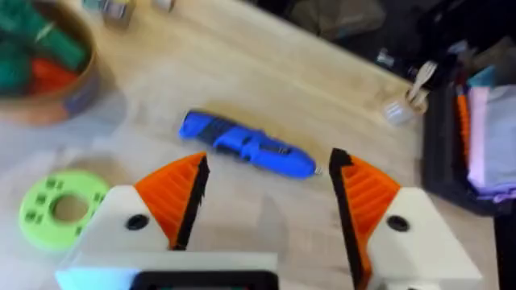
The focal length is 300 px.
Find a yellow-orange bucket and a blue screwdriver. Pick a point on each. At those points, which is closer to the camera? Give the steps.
Yellow-orange bucket: at (56, 101), depth ~ 29.8 cm
Blue screwdriver: at (245, 145), depth ~ 41.2 cm
Depths: 29.8 < 41.2
Closer: yellow-orange bucket
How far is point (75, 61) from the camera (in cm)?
34.3
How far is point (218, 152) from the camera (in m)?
0.435
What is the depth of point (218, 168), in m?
0.427
